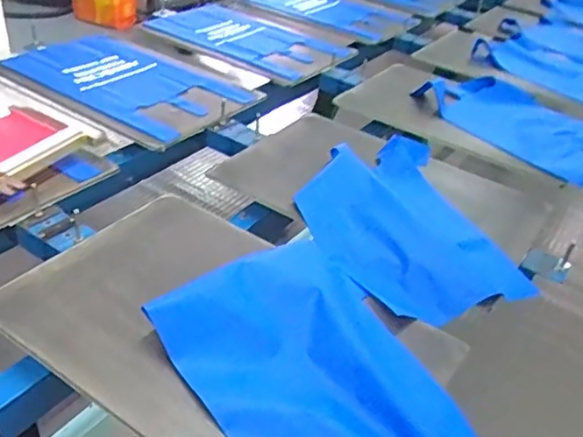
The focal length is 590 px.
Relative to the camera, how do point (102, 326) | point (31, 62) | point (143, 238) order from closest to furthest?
point (102, 326) < point (143, 238) < point (31, 62)

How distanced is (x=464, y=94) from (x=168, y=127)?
838 millimetres

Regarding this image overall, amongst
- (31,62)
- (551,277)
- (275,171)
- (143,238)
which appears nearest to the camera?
(143,238)

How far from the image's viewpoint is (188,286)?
2.817ft

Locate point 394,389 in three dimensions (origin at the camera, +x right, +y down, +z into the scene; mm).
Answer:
(135, 224, 777)

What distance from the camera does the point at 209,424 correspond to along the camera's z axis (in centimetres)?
72.3

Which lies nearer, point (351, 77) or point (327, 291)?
point (327, 291)

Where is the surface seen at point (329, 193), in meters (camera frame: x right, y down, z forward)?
(0.072, -0.047, 1.124)

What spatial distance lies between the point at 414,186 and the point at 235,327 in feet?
1.838

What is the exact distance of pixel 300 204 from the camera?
1.119 meters

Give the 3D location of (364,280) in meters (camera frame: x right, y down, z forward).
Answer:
(0.123, 0.105, 1.001)

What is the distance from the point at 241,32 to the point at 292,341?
4.383 feet

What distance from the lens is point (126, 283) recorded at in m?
0.920

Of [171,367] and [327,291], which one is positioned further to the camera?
[327,291]

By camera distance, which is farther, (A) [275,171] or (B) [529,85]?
(B) [529,85]

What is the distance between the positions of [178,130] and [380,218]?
56.1 cm

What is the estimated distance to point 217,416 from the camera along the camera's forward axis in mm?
731

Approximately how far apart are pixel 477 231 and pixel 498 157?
405mm

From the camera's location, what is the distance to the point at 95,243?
3.132 ft

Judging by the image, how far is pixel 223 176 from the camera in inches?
47.46

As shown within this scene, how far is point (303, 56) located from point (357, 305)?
42.83 inches

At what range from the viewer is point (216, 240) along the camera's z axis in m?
1.008

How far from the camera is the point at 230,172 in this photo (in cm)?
119.7
